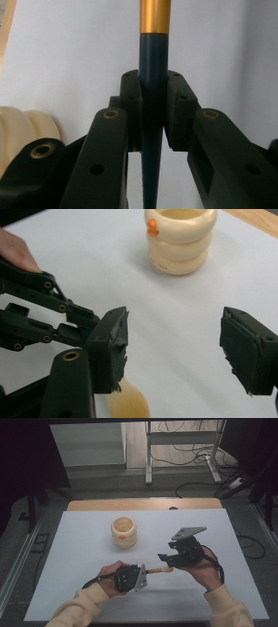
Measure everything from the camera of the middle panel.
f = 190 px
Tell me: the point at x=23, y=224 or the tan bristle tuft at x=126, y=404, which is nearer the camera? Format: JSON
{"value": "tan bristle tuft at x=126, y=404"}

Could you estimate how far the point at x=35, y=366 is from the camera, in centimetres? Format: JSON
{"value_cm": 26.7}

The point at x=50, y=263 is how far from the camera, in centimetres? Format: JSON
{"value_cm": 36.0}

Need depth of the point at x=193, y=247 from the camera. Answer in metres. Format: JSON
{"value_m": 0.259}

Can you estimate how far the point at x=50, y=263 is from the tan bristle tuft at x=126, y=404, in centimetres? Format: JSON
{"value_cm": 28.0}

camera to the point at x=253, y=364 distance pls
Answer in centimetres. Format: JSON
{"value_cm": 6.9}

